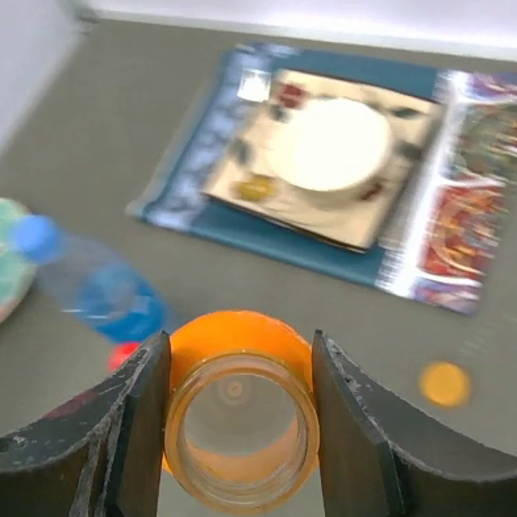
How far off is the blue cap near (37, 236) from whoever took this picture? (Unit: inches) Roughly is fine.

15 inches.

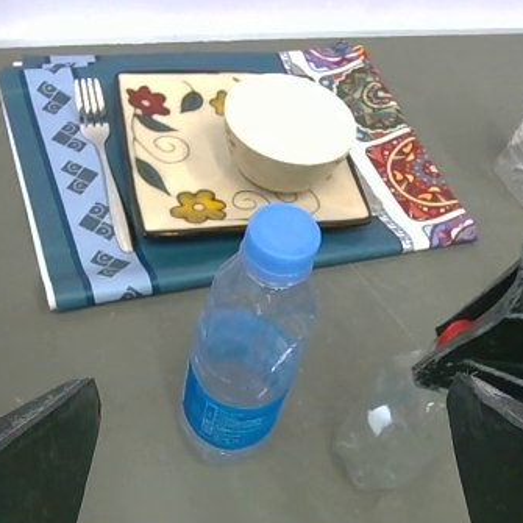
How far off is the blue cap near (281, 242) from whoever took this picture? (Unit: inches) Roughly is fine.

10 inches.

